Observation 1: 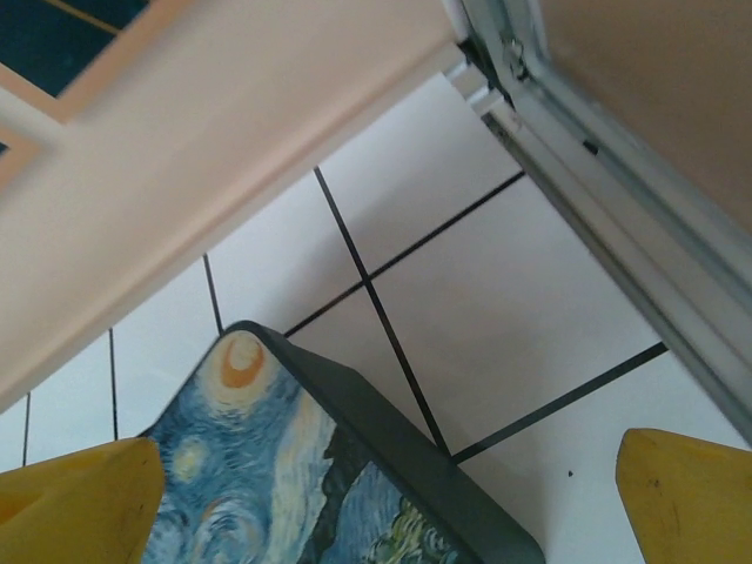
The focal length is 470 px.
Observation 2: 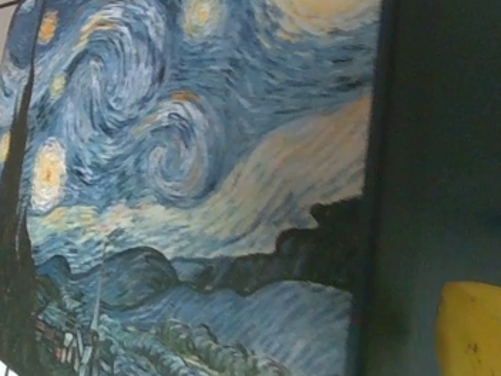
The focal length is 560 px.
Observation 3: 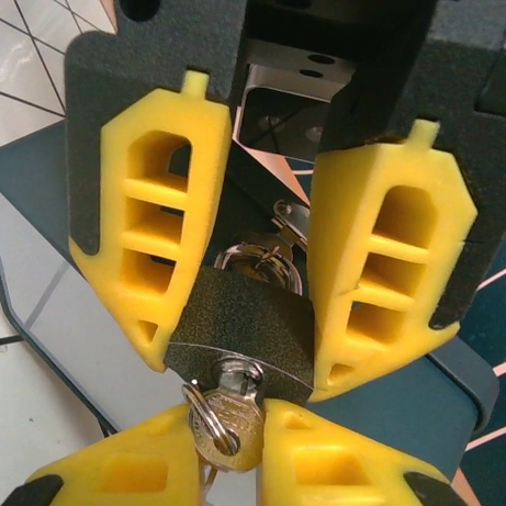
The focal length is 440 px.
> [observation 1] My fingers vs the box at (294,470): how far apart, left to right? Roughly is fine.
Left: 3 cm
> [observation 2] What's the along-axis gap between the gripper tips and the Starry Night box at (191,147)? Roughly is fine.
About 4 cm
